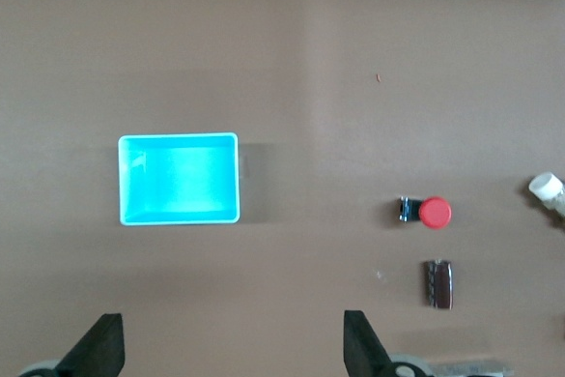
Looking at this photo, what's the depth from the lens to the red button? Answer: Around 44.6 cm.
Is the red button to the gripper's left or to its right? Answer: The answer is right.
